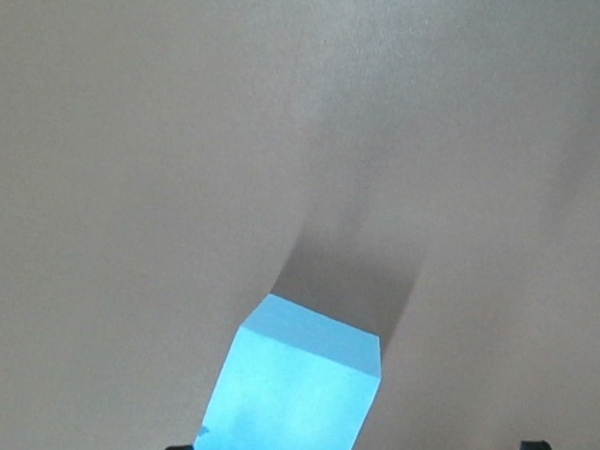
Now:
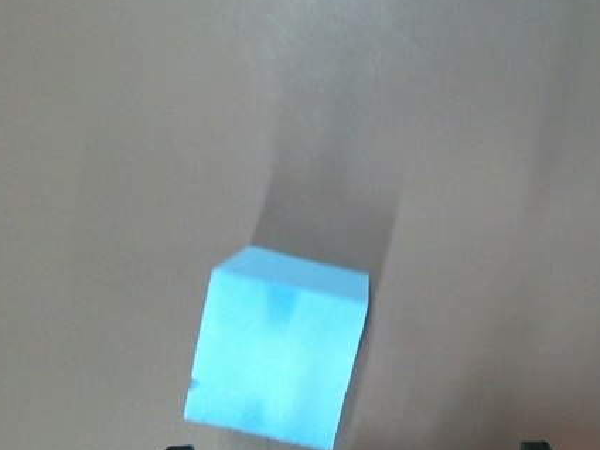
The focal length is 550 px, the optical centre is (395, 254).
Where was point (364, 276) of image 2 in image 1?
[375, 340]
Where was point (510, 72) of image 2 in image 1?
[543, 164]
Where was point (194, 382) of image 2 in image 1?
[204, 429]
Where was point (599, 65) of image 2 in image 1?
out of view
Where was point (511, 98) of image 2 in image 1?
[541, 188]
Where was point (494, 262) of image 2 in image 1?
[501, 340]
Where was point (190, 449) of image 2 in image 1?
on the gripper
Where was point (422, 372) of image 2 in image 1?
[416, 435]
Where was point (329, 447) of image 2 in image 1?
out of view
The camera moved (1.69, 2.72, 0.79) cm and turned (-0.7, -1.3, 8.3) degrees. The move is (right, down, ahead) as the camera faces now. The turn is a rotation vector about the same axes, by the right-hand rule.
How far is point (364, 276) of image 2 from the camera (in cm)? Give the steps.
Same point in image 1: (375, 340)
Lens distortion: small
Without the rotation = (375, 340) rotated by (0.7, 1.3, -8.3) degrees = (400, 334)
Disparity in y = 334 − 276 = 58 px
Pixels from centre = 334 − 254 = 80 px
Depth = (focal length × move down − pixels from centre × move ahead) / disparity = (550 × 2.72 − 80 × 0.79) / 58 = (1496 − 63.2) / 58 = 1432.8 / 58 = 24.7 cm
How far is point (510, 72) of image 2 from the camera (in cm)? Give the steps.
Same point in image 1: (543, 164)
Lens distortion: small
Without the rotation = (543, 164) rotated by (0.7, 1.3, -8.3) degrees = (542, 135)
Disparity in y = 135 − 72 = 63 px
Pixels from centre = 135 − 254 = -119 px
Depth = (focal length × move down − pixels from centre × move ahead) / disparity = (550 × 2.72 − (-119) × 0.79) / 63 = (1496 − (-94.01)) / 63 = 1590.01 / 63 = 25.2 cm
